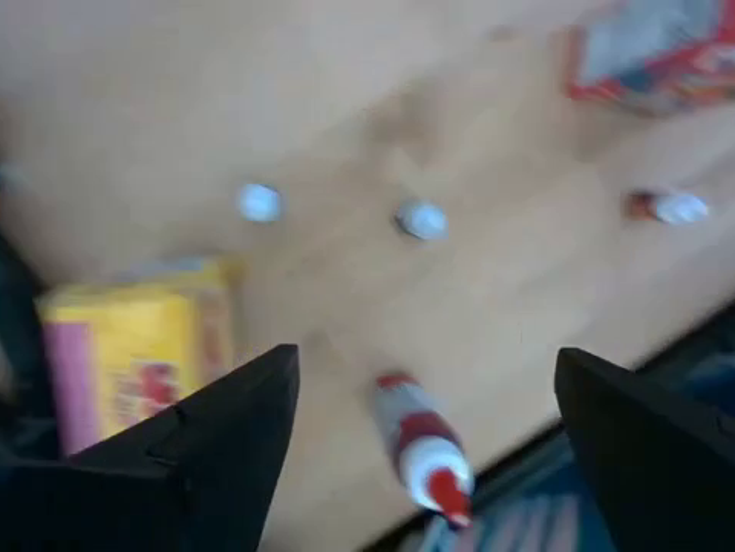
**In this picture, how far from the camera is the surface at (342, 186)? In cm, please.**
I'd estimate 28.2 cm.

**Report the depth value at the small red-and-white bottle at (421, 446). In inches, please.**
The depth is 8.4 in.

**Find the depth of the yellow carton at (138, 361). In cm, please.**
Estimated at 16.5 cm.

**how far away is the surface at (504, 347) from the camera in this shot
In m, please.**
Looks like 0.315 m.

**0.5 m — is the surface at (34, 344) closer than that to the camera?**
yes

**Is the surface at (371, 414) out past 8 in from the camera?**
yes

